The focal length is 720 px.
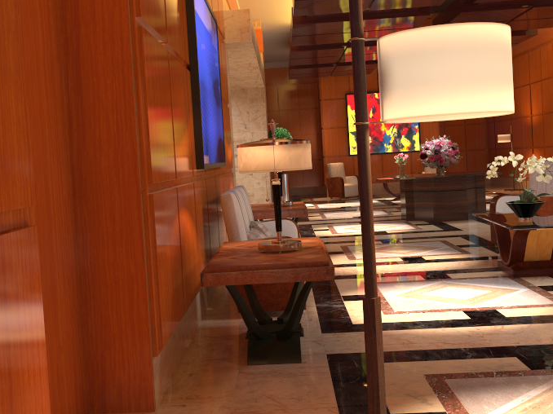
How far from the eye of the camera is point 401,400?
136 inches

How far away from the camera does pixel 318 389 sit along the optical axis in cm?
367

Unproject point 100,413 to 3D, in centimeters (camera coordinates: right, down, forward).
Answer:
(-84, 99, 346)

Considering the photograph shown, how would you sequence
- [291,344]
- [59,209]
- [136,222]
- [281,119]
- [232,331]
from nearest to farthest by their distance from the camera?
[59,209] → [136,222] → [291,344] → [232,331] → [281,119]

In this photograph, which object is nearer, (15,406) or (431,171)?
(15,406)

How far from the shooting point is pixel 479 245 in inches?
343

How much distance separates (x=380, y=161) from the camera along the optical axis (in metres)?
20.3

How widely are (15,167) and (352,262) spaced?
646cm

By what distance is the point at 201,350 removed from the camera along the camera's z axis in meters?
4.53

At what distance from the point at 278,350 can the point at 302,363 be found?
16 cm

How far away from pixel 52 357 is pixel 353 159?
17.8 meters

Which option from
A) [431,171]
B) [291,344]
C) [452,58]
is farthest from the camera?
[431,171]

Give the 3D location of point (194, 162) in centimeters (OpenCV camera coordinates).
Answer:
(-59, -32, 514)

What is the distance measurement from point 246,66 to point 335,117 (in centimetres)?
862

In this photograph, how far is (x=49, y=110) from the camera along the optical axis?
10.2 feet

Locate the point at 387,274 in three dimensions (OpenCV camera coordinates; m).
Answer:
(1.07, 0.65, 7.03)

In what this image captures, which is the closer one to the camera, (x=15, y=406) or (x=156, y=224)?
(x=15, y=406)

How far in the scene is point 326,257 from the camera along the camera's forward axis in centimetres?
405

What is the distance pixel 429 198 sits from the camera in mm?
11975

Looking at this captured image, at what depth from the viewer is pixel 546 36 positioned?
17.2 meters

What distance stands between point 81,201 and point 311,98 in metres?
19.4

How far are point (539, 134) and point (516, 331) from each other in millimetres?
14447
